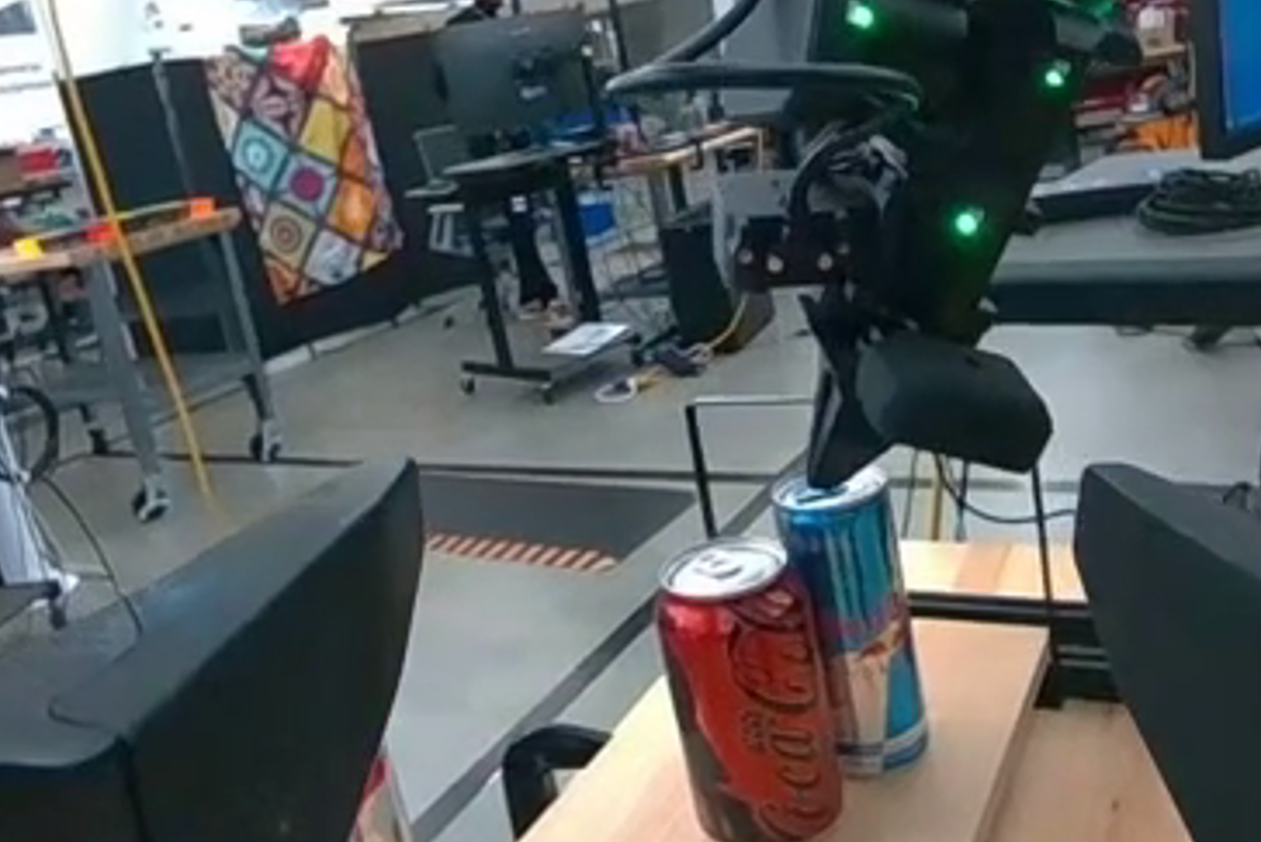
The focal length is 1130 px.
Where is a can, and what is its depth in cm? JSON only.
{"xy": [746, 677], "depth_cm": 45.4}
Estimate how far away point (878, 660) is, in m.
0.506
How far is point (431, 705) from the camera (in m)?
2.415
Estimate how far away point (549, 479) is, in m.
3.650
